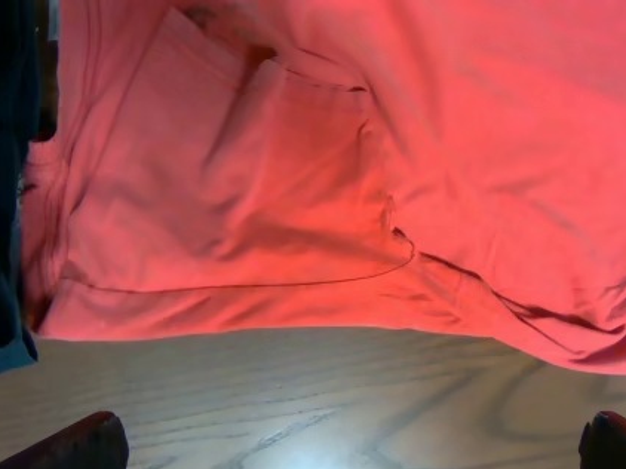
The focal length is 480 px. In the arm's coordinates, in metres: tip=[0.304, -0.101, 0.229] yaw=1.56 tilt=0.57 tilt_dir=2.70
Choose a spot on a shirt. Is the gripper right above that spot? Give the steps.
Shirt: pixel (442, 164)
Spot straight below the gripper: (261, 336)
Error right in the image: about 0.131 m
Error up in the image: about 0.127 m
Image right, in the arm's axes = (cos(yaw), sin(yaw)) = (cos(1.56), sin(1.56)) = (0.011, 1.000)
Image up, in the arm's axes = (-sin(yaw), cos(yaw)) = (-1.000, 0.011)
Move = error right * image right + error up * image up = 0.131 * (0.011, 1.000) + 0.127 * (-1.000, 0.011) = (-0.126, 0.132) m
New position = tip + move = (0.304, -0.101) + (-0.126, 0.132) = (0.178, 0.031) m
Distance to move = sqrt((-0.126)^2 + 0.132^2) = 0.182 m
Lined up (within 0.02 m)? 0.182 >= 0.02, so no
